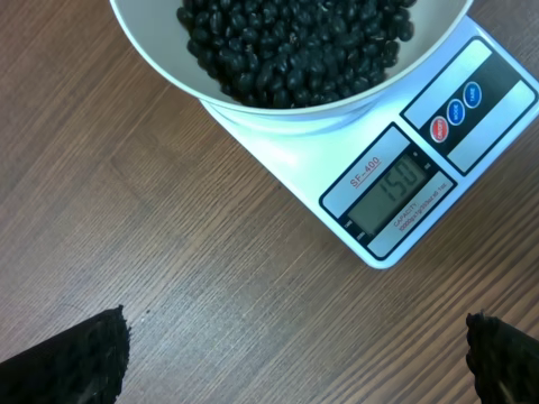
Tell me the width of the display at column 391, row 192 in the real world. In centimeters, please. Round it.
2
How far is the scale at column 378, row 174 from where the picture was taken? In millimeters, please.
223
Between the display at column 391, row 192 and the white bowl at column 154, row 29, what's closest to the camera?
white bowl
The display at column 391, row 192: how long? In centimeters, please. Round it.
5
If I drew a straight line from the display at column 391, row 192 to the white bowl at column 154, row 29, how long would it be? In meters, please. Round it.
0.16
